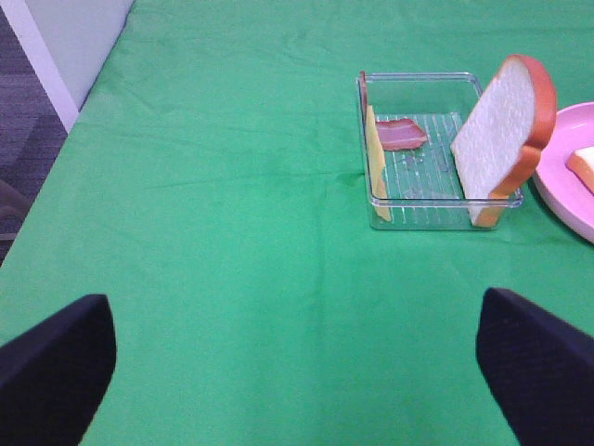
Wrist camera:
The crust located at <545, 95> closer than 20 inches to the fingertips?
yes

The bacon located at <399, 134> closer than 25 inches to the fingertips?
yes

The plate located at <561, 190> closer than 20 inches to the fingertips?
yes

